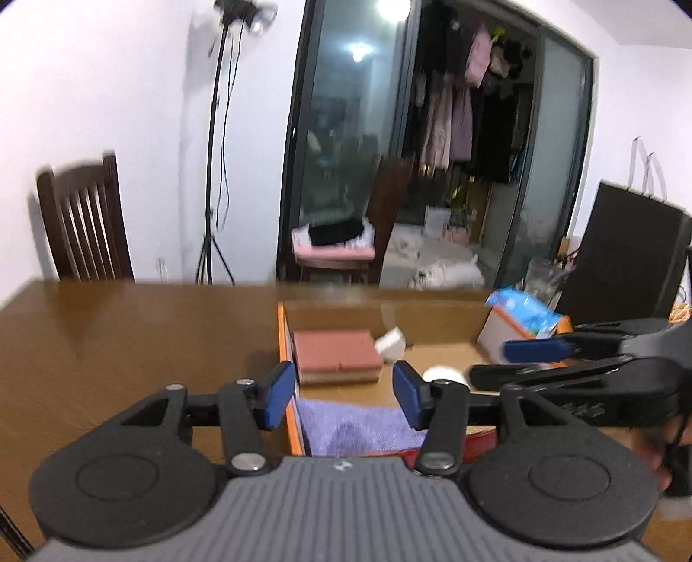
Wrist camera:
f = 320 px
Judging from the image, how far is point (198, 417) from point (358, 336), in feet? Number only.
1.1
Depth of point (288, 253) from the viewer, in feet? Number only.
6.3
depth check: point (242, 178) vs point (103, 151), which is farther
point (242, 178)
From where the camera is, is point (198, 417) the more distant one compared to point (358, 336)? Answer yes or no.
No.
